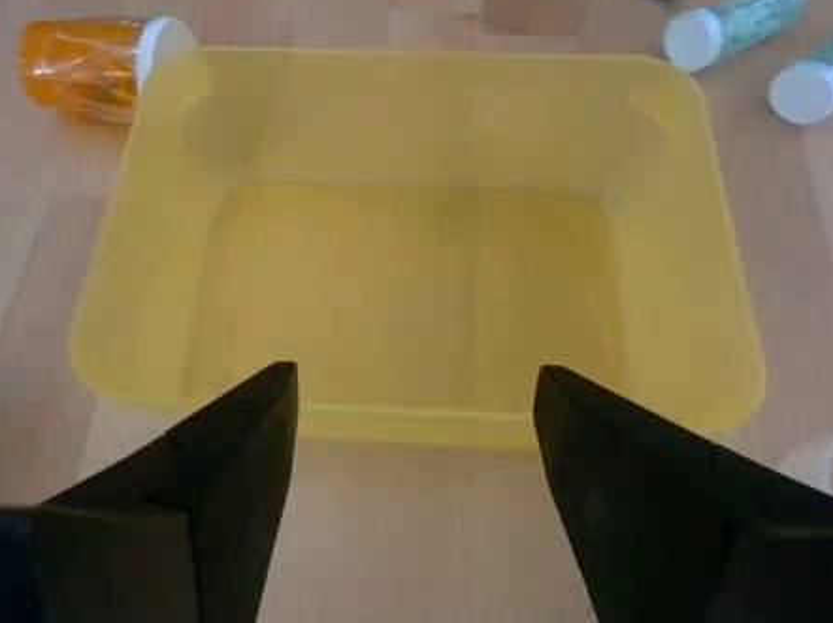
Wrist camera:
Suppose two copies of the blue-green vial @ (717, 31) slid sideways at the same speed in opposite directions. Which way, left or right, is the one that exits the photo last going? left
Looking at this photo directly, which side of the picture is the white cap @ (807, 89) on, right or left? right
